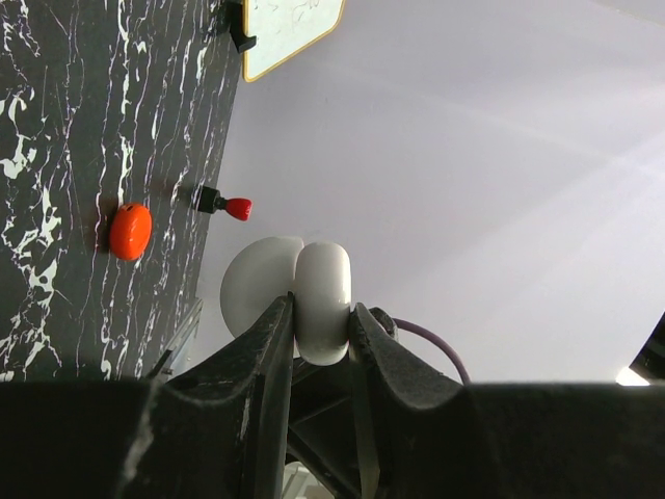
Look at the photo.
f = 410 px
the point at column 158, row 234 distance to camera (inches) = 18.3
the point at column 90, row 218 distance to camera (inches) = 11.5
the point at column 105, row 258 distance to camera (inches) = 13.2
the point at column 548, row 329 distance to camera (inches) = 33.7
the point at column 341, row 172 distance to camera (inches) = 30.2
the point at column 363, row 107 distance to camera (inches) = 29.0
